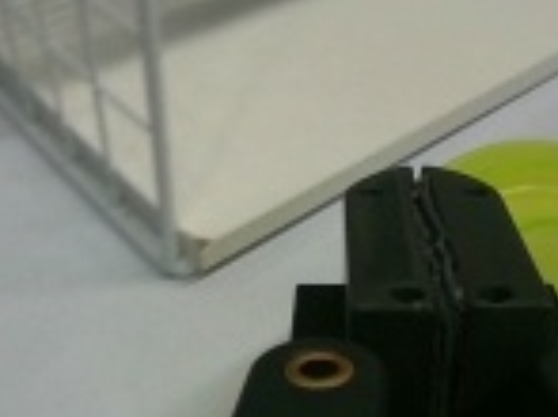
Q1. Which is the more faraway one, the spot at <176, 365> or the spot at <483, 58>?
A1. spot at <483, 58>

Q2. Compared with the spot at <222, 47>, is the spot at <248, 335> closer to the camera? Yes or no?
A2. yes

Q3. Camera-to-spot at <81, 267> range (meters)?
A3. 0.226

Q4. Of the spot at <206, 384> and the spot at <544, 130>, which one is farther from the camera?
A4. spot at <544, 130>

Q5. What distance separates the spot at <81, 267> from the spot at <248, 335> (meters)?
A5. 0.051

